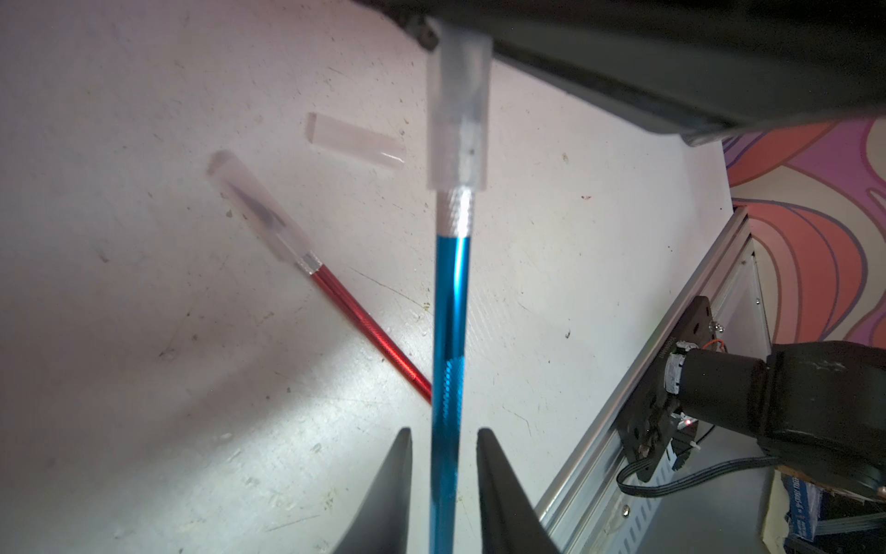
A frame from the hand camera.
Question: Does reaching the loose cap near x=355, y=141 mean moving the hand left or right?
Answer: left

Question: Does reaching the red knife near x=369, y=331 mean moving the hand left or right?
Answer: left

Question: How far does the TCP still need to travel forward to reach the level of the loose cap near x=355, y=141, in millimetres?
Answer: about 89 millimetres

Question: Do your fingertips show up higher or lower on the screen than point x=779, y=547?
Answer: higher

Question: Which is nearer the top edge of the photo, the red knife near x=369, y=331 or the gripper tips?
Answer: the red knife near x=369, y=331

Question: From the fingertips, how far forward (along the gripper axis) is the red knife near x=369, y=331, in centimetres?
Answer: about 5.4 centimetres

